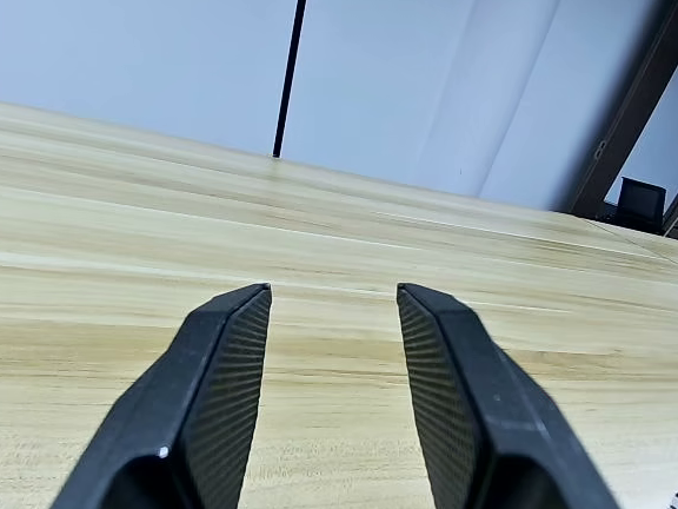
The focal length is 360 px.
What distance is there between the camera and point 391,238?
488 mm

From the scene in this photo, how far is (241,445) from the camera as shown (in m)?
0.072

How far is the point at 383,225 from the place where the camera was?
1.760 ft

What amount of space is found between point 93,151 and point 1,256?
33.3cm

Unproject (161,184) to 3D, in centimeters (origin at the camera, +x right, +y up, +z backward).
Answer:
(-23.0, 9.1, -47.1)

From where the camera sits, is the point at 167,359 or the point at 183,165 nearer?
the point at 167,359

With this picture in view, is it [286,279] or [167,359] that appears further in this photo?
[286,279]

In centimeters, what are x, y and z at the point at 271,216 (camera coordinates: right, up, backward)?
(-8.6, 4.9, -45.9)

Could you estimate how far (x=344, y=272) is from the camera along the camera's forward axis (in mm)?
361

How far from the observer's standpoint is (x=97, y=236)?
0.317 m

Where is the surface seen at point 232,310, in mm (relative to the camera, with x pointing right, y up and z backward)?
(-23, -12, -75)

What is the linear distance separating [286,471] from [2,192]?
390 mm

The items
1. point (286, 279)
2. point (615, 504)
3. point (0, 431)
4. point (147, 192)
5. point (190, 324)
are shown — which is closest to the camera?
point (615, 504)

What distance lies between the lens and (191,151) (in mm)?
671

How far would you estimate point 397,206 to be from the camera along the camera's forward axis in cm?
65.5

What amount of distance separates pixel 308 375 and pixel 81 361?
12.6 centimetres

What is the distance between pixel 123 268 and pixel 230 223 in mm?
143

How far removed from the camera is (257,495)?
149 millimetres

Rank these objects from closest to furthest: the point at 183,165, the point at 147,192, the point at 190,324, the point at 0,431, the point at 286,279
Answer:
the point at 190,324
the point at 0,431
the point at 286,279
the point at 147,192
the point at 183,165

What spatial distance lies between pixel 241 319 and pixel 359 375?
17.2cm

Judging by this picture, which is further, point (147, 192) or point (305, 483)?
point (147, 192)

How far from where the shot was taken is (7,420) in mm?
154

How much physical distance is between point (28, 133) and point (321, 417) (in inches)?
24.50
